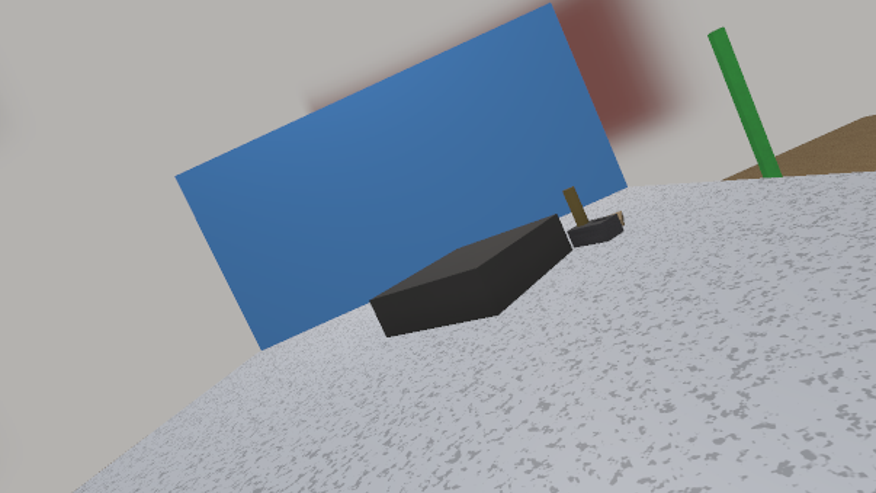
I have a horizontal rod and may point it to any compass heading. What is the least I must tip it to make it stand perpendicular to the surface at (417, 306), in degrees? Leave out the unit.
0
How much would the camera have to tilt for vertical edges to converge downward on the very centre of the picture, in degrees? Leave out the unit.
86
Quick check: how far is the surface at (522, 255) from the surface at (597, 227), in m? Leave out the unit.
0.14
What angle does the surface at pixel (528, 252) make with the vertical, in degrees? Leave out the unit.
0
